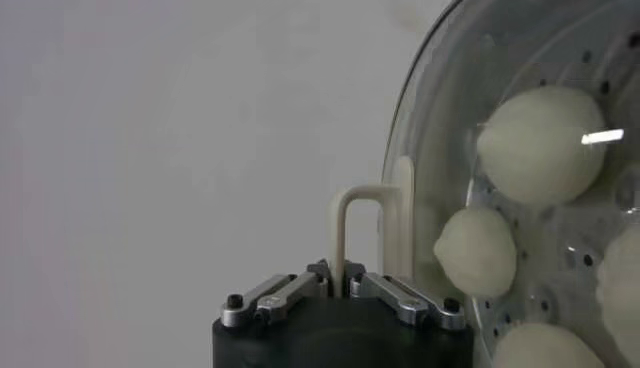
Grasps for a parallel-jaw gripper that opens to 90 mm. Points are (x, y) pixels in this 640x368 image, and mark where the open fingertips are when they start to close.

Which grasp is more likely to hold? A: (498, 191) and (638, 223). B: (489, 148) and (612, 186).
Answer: B

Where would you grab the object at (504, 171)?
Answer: [[519, 213], [573, 73]]

